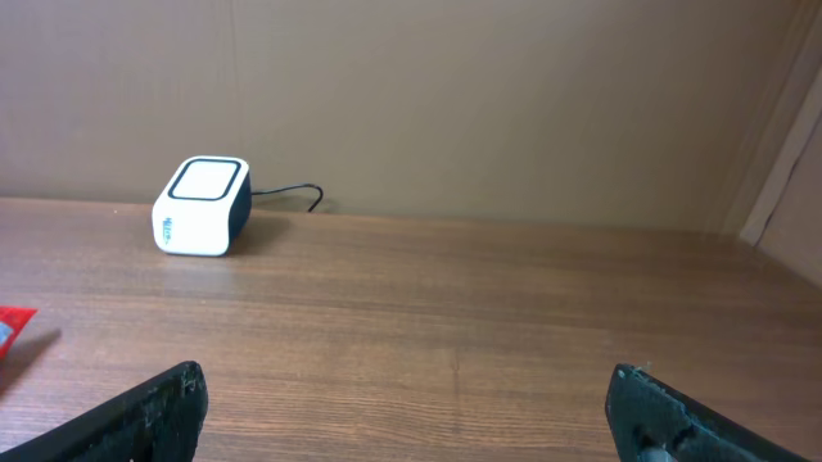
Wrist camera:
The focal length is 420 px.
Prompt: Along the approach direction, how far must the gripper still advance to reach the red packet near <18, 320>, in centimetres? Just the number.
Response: 20.1

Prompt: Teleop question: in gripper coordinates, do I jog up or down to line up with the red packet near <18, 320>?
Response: down

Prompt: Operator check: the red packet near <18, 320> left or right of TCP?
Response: left

